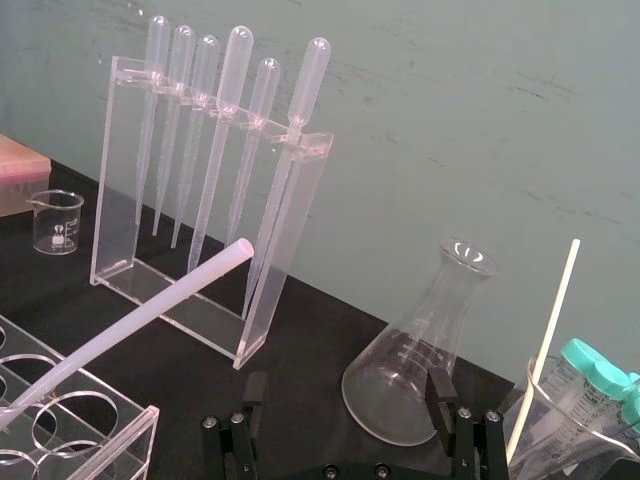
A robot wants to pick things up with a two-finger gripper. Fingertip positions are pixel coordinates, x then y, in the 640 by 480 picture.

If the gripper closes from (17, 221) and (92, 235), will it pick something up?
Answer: Yes

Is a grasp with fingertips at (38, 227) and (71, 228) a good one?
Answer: No

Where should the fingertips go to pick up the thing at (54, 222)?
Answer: [[12, 225], [93, 229]]

